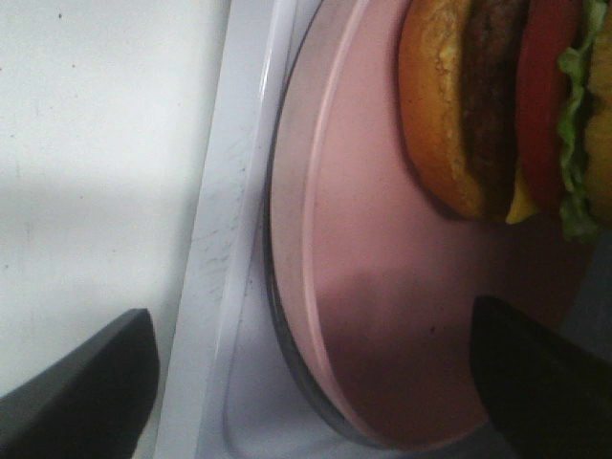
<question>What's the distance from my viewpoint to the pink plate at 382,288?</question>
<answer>19.2 centimetres.</answer>
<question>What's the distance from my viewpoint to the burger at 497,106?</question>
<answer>14.5 centimetres.</answer>
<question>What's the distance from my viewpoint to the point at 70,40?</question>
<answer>15.2 centimetres.</answer>
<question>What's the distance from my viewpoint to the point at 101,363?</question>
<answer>9.3 centimetres.</answer>
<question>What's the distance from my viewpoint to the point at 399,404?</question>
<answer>18.1 centimetres.</answer>
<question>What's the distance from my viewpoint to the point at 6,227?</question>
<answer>14.9 centimetres.</answer>
